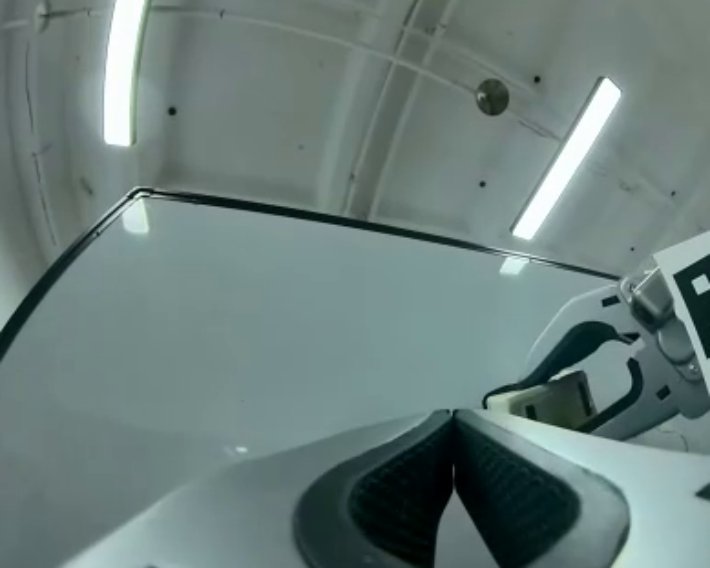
Need the closer of the spot at pixel x=574, y=375 and the spot at pixel x=473, y=48 to the camera.
the spot at pixel x=574, y=375
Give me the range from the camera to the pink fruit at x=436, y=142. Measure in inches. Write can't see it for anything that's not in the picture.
can't see it
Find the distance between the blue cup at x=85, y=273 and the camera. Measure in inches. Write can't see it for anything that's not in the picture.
can't see it
Which is farther from the spot the photo was taken from, the whiteboard at x=219, y=329 or the spot at pixel x=238, y=77? Write can't see it for anything that's not in the picture.
the spot at pixel x=238, y=77
